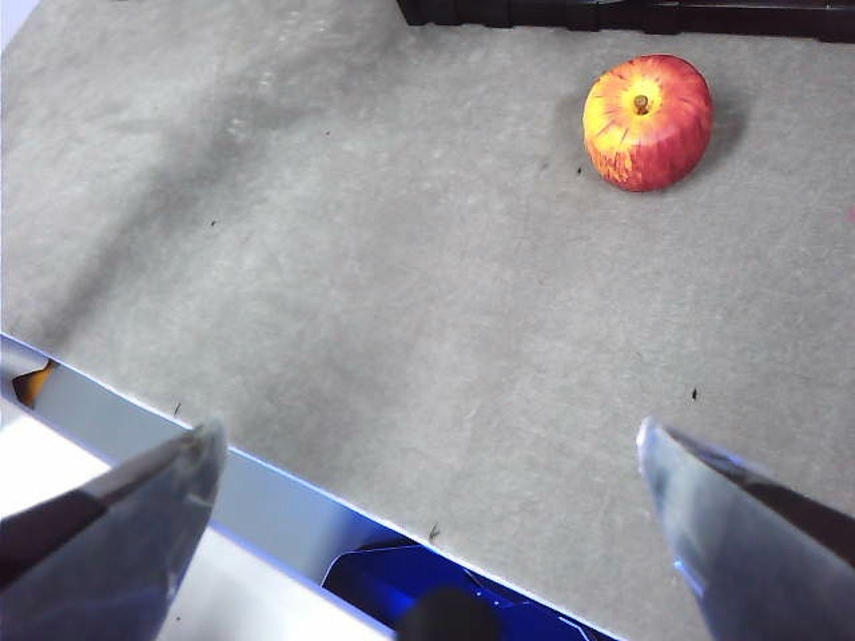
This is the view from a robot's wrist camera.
Input: Does the black rack near (808,19) appear to the left or to the right of the apple in the frame?
Output: right
Input: robot gripper, avoid the apple: which vertical image direction?
Output: down
